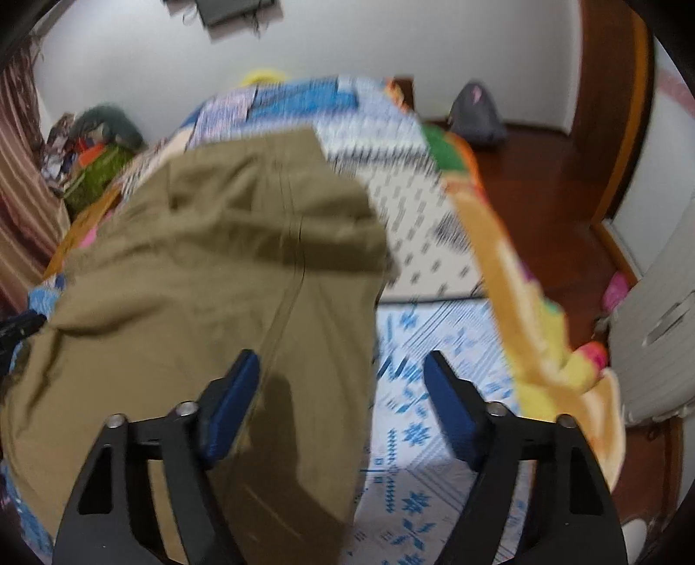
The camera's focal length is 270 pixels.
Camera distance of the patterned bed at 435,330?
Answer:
Estimated at 166 millimeters.
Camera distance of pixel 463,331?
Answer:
Estimated at 161 millimeters.
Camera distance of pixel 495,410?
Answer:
Estimated at 68 millimeters.
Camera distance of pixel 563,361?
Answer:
Estimated at 154 millimeters.
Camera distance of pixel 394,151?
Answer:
Estimated at 304 millimeters.
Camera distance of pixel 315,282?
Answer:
Estimated at 175 millimeters.
